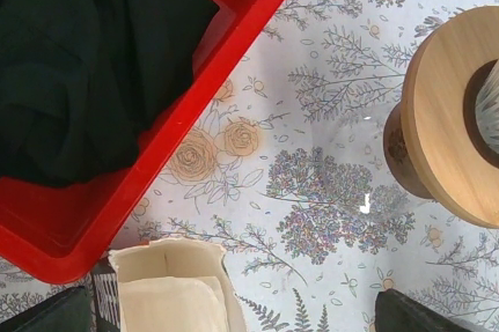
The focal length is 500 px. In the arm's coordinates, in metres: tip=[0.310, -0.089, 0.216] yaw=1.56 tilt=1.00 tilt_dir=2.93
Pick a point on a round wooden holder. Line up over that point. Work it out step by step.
Round wooden holder: pixel (448, 169)
Where the gripper would land: (185, 290)
Offset right in the image ≈ 0.130 m
Offset up in the image ≈ 0.060 m
Image right, in the arm's axes = (cos(yaw), sin(yaw)) = (cos(1.56), sin(1.56)) = (0.011, 1.000)
Image up, in the arm's axes = (-sin(yaw), cos(yaw)) = (-1.000, 0.011)
Move = offset right × image right + offset up × image up = 0.130 × (0.011, 1.000) + 0.060 × (-1.000, 0.011) = (-0.059, 0.131) m
New position = tip + move = (0.310, -0.089) + (-0.059, 0.131) = (0.251, 0.042) m
Distance to move = √((-0.059)² + 0.131²) = 0.144 m
Lined up before moving (within 0.02 m)? 0.144 ≥ 0.02, so no
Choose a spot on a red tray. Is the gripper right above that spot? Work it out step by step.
Red tray: pixel (45, 227)
Where the gripper would land: (185, 290)
Offset right in the image ≈ -0.068 m
Offset up in the image ≈ 0.039 m
Image right, in the arm's axes = (cos(yaw), sin(yaw)) = (cos(1.56), sin(1.56)) = (0.011, 1.000)
Image up, in the arm's axes = (-sin(yaw), cos(yaw)) = (-1.000, 0.011)
Move = offset right × image right + offset up × image up = -0.068 × (0.011, 1.000) + 0.039 × (-1.000, 0.011) = (-0.040, -0.068) m
New position = tip + move = (0.310, -0.089) + (-0.040, -0.068) = (0.270, -0.157) m
Distance to move = √((-0.040)² + (-0.068)²) = 0.079 m
Lined up (within 0.02 m)? 0.079 ≥ 0.02, so no
